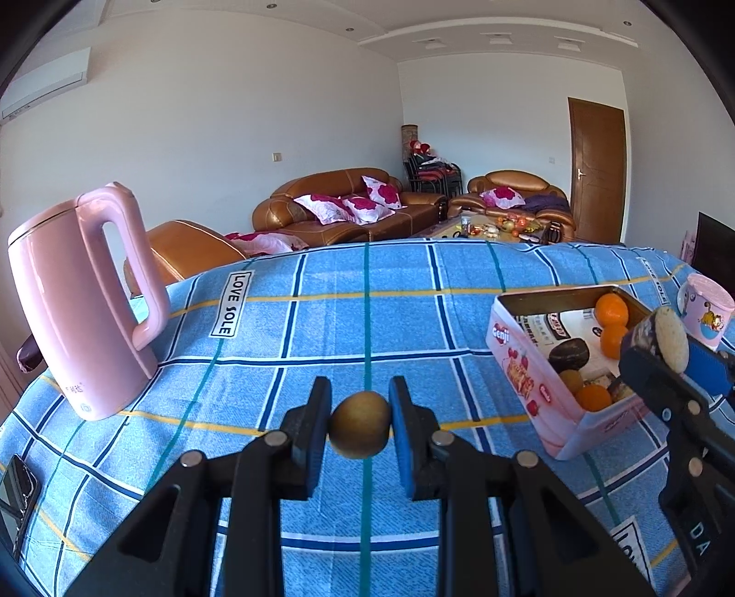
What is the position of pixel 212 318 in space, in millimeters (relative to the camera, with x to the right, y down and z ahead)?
(-172, 6, 298)

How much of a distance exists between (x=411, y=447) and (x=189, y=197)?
2.357 m

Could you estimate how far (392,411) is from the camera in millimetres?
103

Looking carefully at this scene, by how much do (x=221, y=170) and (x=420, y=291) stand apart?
2320 mm

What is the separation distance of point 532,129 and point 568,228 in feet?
5.530

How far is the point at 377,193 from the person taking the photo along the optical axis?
2.781 m

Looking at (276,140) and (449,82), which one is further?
(449,82)

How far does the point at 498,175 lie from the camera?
10.101ft

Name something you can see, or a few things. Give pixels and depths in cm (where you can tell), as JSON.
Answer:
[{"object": "small brown-green fruit", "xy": [359, 430], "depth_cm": 9.7}, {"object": "blue checked tablecloth", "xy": [322, 322], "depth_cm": 28.5}, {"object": "pink kettle", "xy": [78, 312]}]

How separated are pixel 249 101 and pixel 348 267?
2.588 metres

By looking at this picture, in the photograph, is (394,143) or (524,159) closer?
(524,159)

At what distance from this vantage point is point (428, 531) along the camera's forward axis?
11.5 cm

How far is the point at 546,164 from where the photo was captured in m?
2.851

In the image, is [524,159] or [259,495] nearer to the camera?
[259,495]

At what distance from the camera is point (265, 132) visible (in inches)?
82.58

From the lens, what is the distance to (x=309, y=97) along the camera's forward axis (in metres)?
2.318

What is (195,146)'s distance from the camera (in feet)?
5.398

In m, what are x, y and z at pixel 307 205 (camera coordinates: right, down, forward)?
(-0.430, -0.889, 2.168)
